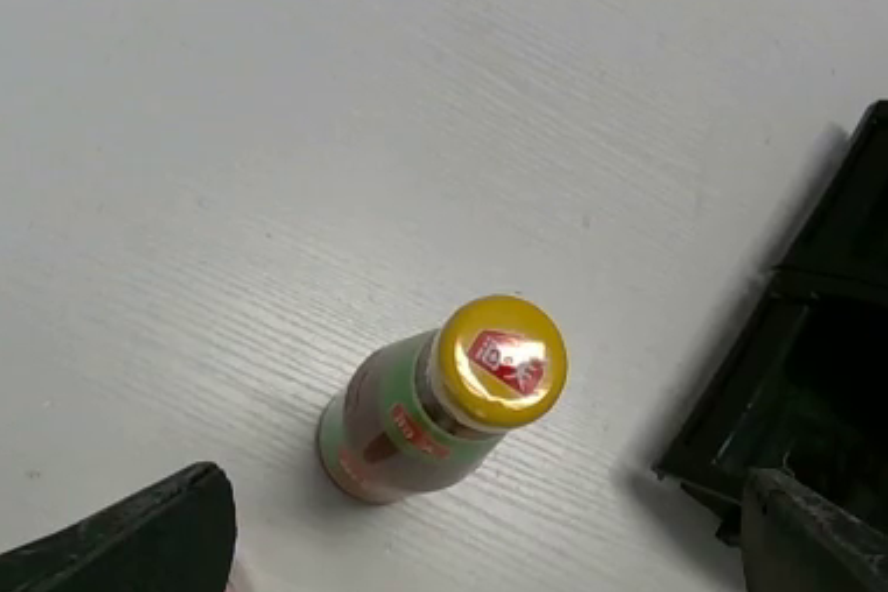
how far in front of the tool tip is the cap near column 499, row 350, along the approach
=> 64 millimeters.
What is the lateral distance, with direction, from the gripper tips to the cap near column 499, row 350?
=> 1 millimeter right.
